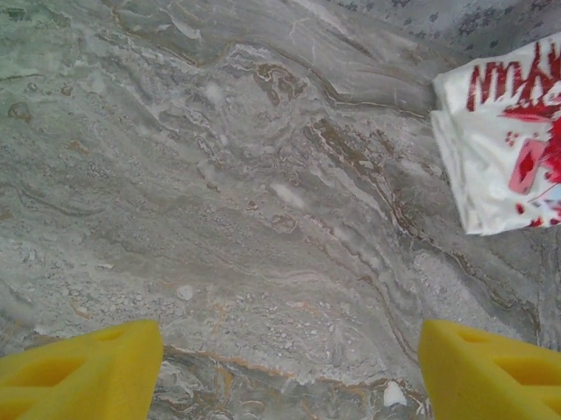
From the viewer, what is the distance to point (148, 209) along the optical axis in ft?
0.796

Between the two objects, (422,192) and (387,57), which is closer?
(422,192)

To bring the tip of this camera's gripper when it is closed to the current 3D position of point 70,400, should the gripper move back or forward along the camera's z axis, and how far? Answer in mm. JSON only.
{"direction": "back", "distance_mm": 35}

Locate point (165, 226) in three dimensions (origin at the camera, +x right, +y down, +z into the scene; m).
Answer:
(-0.085, 0.011, 0.243)

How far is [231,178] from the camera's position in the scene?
27.6 cm

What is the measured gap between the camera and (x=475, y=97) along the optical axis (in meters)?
0.371

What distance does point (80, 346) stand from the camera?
0.074 meters

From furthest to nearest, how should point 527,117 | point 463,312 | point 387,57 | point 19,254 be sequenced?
1. point 387,57
2. point 527,117
3. point 463,312
4. point 19,254

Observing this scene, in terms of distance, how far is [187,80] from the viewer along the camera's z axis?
29.3 centimetres

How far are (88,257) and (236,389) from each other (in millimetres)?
128

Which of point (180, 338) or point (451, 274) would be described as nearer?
point (180, 338)

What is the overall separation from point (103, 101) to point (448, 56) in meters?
0.441

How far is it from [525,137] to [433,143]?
8.8 centimetres

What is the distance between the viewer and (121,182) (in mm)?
242

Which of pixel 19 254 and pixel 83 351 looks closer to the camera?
pixel 83 351

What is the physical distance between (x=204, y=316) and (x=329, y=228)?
0.409 feet

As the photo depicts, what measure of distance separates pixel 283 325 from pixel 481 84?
0.329m

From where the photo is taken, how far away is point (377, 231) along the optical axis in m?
0.315

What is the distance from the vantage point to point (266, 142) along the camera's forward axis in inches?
11.87

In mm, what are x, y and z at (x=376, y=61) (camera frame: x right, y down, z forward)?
(108, -176, 403)

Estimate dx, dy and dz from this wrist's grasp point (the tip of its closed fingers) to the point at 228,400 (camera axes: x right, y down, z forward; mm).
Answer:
(-38, 87, 127)

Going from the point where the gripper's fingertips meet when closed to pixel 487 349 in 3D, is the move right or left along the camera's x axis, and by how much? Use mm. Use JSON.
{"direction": "right", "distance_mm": 42}

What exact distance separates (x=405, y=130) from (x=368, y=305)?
204 millimetres

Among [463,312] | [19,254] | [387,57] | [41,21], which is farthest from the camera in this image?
[387,57]

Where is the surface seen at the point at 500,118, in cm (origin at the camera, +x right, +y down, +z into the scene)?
(22.8, -9.8, 36.1)

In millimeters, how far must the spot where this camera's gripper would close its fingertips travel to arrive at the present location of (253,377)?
159

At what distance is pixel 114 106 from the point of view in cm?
25.9
